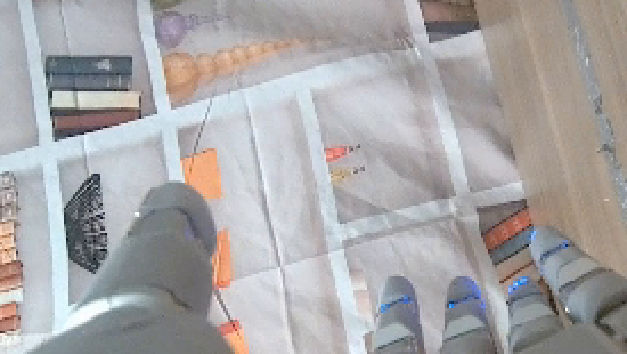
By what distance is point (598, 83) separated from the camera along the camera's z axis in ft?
0.895

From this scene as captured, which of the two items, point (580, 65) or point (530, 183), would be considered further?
point (530, 183)

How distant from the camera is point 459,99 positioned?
0.571 m

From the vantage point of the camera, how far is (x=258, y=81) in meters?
0.633

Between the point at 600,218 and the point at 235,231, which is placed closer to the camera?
the point at 600,218

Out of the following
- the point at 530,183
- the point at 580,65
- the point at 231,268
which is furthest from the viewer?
the point at 231,268

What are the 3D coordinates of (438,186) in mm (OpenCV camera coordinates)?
(138, 9, 549)

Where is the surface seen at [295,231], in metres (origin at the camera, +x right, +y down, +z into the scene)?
(-0.015, 0.056, 0.566)

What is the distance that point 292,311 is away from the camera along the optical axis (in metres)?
0.533

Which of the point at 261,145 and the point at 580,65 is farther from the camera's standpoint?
the point at 261,145

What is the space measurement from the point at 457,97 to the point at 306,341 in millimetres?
296

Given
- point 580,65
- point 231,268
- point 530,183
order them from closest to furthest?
point 580,65
point 530,183
point 231,268

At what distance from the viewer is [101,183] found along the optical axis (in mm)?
645

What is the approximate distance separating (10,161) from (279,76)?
31.4 centimetres

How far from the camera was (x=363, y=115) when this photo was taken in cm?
59.3

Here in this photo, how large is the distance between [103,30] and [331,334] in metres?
0.435

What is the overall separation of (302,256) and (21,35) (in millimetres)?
429

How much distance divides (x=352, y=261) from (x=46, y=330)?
1.073 feet

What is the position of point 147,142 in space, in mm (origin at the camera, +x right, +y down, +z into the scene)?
(-178, -31, 647)

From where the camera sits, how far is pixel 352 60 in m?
0.611

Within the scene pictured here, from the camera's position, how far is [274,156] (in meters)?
0.605

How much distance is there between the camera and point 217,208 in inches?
23.64

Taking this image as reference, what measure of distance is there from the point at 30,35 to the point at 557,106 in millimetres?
627
